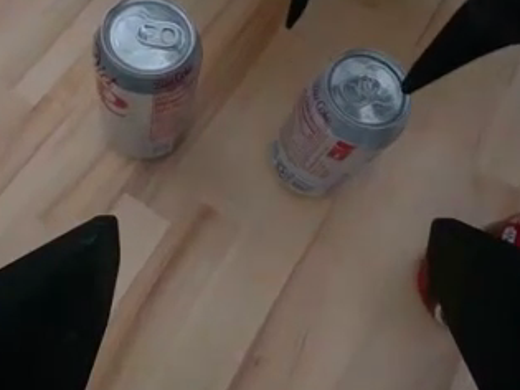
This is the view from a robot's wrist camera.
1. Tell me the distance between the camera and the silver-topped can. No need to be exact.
31 cm
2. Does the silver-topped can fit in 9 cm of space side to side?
Yes
